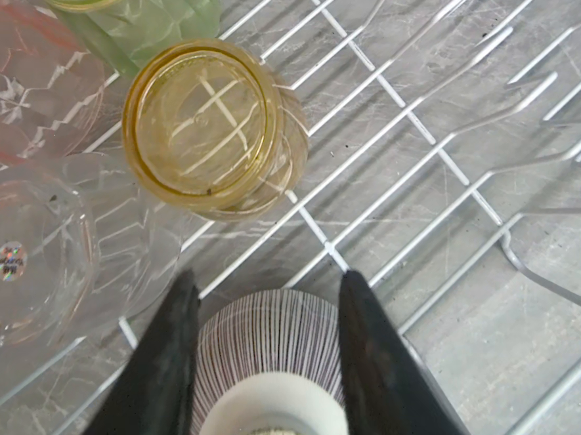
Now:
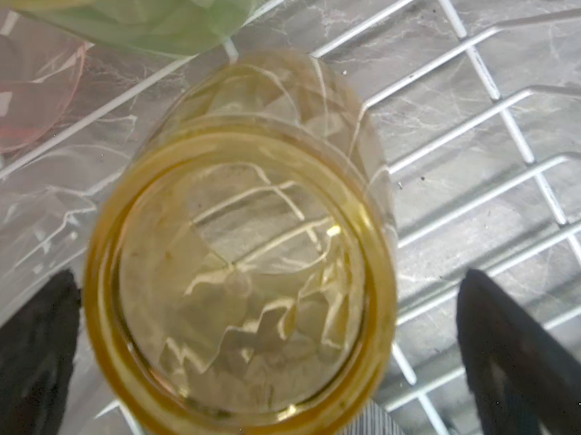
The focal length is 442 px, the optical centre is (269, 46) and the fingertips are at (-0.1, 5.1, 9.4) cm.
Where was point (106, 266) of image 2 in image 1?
[130, 129]
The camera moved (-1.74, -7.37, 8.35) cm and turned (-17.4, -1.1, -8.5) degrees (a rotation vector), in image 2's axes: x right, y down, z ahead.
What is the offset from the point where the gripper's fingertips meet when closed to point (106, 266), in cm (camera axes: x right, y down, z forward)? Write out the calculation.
Match in image 1: (130, 129)
Lens distortion: small
Without the rotation = (130, 129) rotated by (17.4, 1.1, 8.5) degrees = (139, -27)
Shift in y = -27 - 266 = -293 px
Pixels from centre = -27 - 46 = -73 px
Depth = (focal length × move down - pixels from centre × move ahead) / shift = (442 × (-7.37) - (-73) × 8.35) / (-293) = (-3257.54 - (-609.55)) / (-293) = -2647.99 / (-293) = 9.0 cm
Right of the camera ≈ -3.3 cm
Down from the camera ≈ 4.2 cm
Offset = (right, down, depth) - fingertips = (-3.3, 4.2, 9.0) - (-0.1, 5.1, 9.4) = (-3.2, -0.9, -0.4) cm
Would closing now pinch that exact spot? maybe
